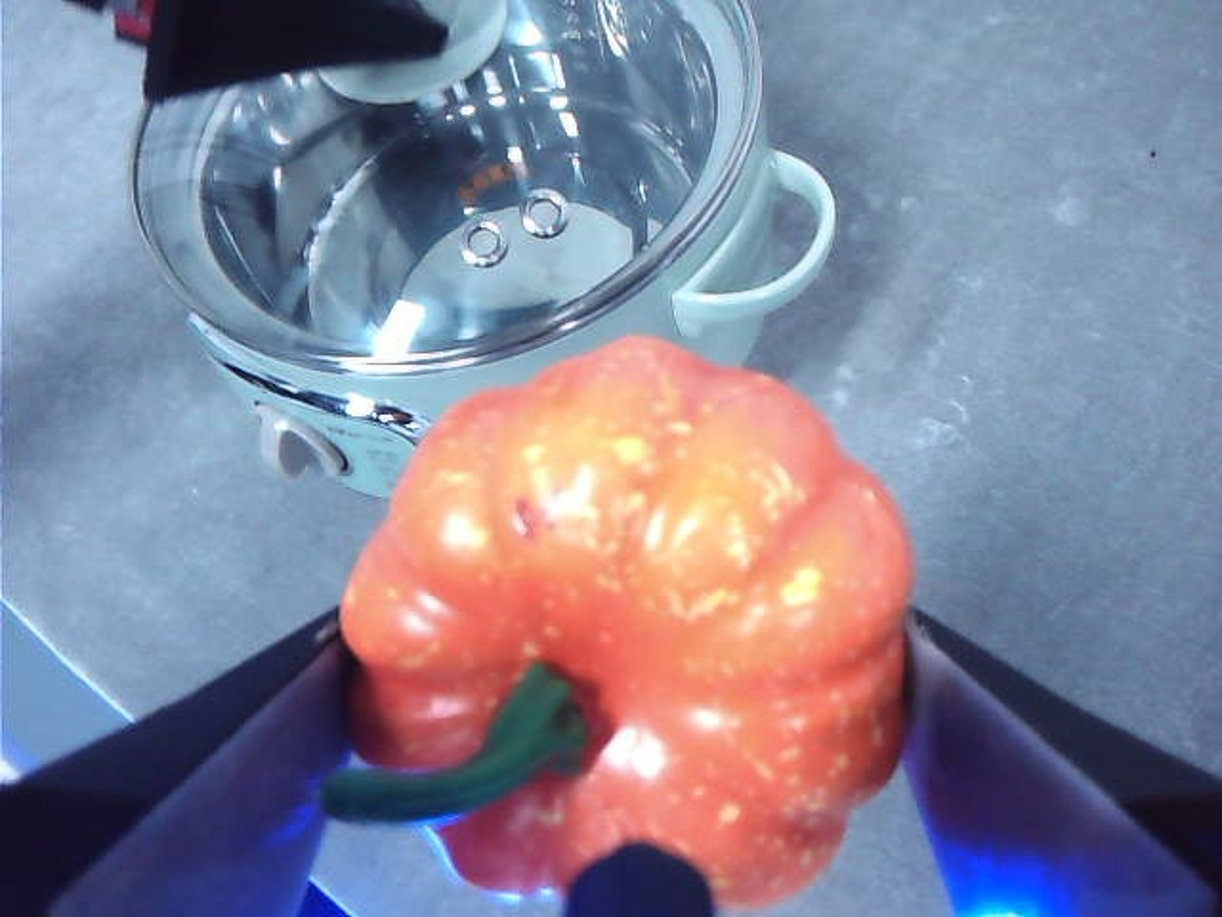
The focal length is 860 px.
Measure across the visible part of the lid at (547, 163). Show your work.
Physical span ≈ 22.5 cm
Opposite edges: (170, 276), (759, 101)
Span in pixels = sqrt((759 - 170)^2 + (276 - 101)^2) = 614 px
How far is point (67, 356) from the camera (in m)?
0.477
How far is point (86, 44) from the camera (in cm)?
60.0
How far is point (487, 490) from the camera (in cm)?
10.4
